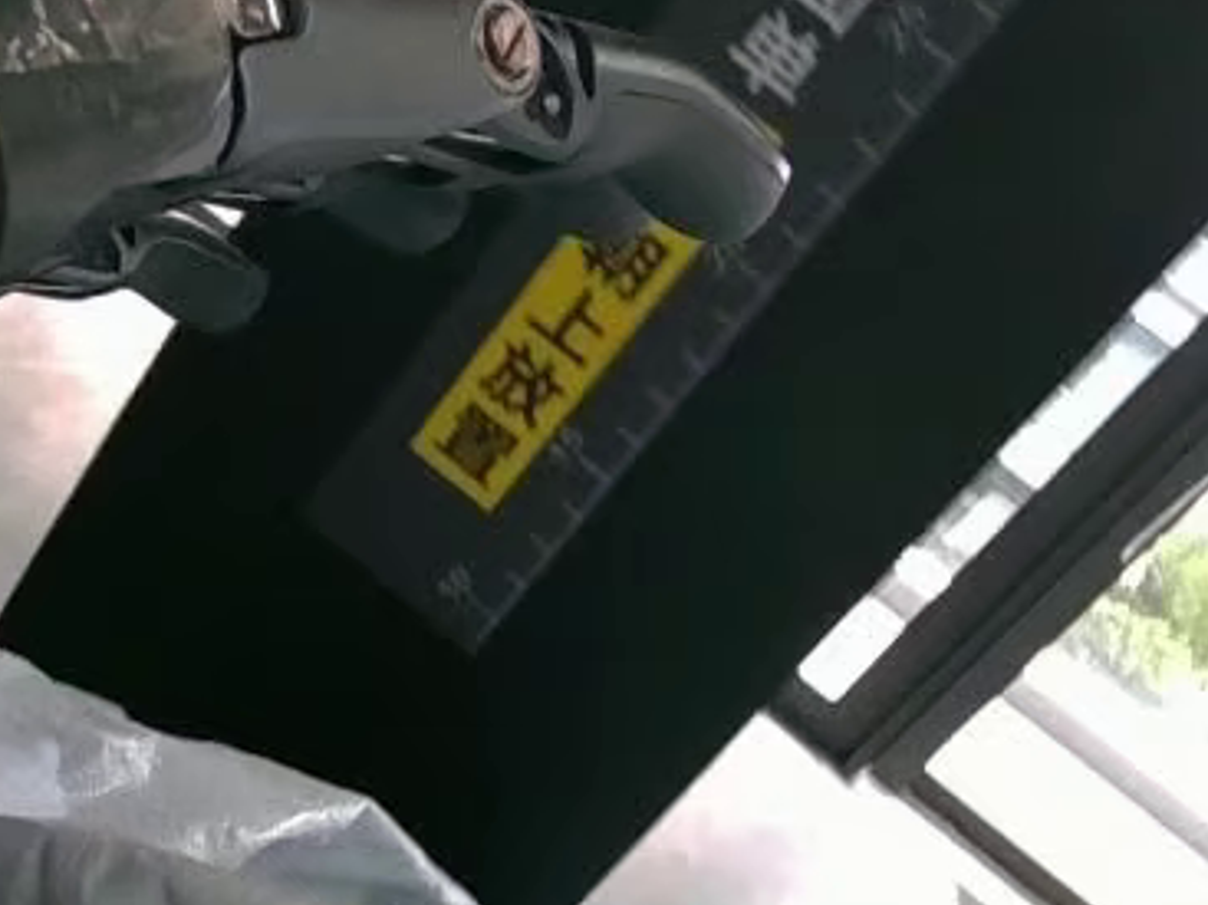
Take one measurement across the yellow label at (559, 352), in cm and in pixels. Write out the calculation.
Real size ≈ 2.1 cm
Edge pixels: (509, 313), (595, 380)
Size in pixels = √((595 - 509)² + (380 - 313)²) = 109 px
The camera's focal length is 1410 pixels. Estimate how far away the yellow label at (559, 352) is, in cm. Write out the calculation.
Depth = focal length × real size / size in pixels = 1410 × 2.1 / 109 = 27.2 cm
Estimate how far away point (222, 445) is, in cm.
29.8
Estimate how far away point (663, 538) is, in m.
0.269
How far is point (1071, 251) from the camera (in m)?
0.234
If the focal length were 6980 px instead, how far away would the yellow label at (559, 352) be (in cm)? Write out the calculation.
Depth = focal length × real size / size in pixels = 6980 × 2.1 / 109 = 134.5 cm
